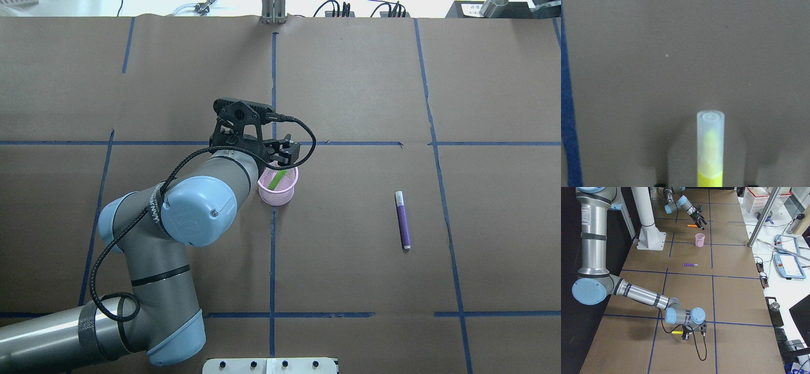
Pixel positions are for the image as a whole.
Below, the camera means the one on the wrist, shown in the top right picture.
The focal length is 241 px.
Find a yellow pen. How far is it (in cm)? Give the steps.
Position in the image: (710, 158)
Endpoints: (697, 151), (723, 151)
Size in pixels = 723 - 697 = 26 px
True size ~ 1.6 cm
Distance from the camera = focal length * true size / size in pixels = 241 * 1.6 / 26 = 14.8 cm
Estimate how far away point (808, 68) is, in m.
0.139
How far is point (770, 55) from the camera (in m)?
0.136
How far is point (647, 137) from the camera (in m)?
0.148
